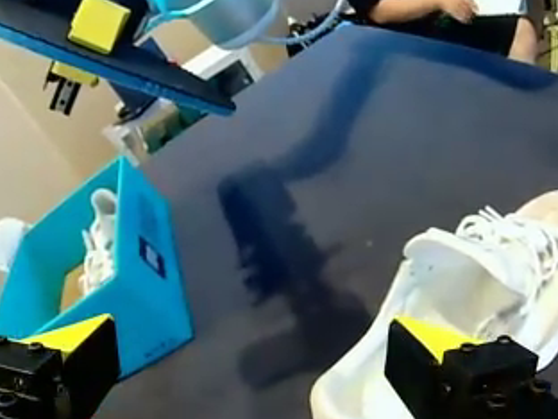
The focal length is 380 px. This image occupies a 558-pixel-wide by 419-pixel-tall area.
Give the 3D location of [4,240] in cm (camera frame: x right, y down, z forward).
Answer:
(-133.9, 18.3, 150.3)

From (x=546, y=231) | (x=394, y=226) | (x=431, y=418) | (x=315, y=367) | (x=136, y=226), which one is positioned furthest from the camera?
(x=136, y=226)

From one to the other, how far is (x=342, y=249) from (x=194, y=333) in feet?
0.705

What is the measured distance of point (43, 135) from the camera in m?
2.328

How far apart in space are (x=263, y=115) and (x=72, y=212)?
45.8 cm

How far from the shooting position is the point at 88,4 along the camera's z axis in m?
0.146

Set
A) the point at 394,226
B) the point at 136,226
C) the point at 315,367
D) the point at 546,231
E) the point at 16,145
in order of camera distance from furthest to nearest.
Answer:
1. the point at 16,145
2. the point at 136,226
3. the point at 394,226
4. the point at 315,367
5. the point at 546,231

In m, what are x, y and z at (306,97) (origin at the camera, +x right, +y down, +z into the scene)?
(0.060, -0.235, 0.774)

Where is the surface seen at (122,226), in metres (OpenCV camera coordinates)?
(-0.203, 0.025, 0.464)

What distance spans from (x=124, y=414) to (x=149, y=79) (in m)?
0.440

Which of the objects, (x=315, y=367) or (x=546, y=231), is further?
(x=315, y=367)

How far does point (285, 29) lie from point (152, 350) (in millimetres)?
2078

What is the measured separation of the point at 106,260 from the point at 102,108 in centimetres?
215.4

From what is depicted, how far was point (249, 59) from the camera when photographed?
1.702 m

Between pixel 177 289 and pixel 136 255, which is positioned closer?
pixel 136 255

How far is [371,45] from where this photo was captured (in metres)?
0.806

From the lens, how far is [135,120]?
166.1 centimetres

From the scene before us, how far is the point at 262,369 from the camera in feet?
1.241

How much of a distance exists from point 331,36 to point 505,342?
3.419 feet

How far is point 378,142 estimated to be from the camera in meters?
0.550

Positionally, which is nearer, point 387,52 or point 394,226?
point 394,226

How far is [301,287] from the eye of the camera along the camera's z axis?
435 millimetres

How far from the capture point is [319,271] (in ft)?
1.440
